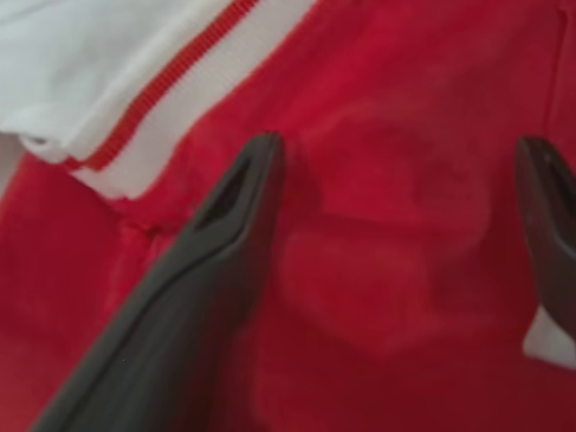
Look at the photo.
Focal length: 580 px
(1) Distance of point <148, 411> from the lens? Tell me briefly.
Solution: Roughly 68 mm.
(2) Distance of point <89, 18> from the lens? Tell me briefly.
Solution: Roughly 92 mm.
(3) Distance of point <214, 263> from the lens? Tell me briefly.
Solution: Roughly 79 mm.
